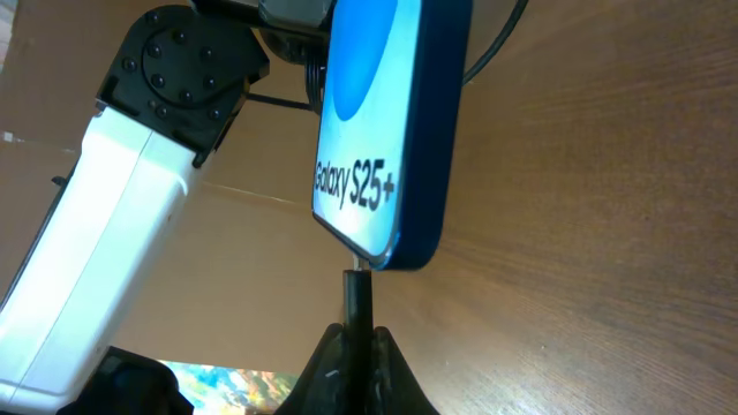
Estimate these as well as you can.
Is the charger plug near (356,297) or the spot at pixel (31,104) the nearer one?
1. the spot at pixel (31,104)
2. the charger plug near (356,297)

2

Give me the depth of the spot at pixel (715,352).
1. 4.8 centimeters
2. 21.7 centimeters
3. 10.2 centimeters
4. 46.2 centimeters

2

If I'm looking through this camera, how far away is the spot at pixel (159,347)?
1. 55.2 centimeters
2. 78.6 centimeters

2

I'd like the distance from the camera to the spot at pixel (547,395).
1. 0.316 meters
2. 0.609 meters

1

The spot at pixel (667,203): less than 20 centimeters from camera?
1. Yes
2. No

2

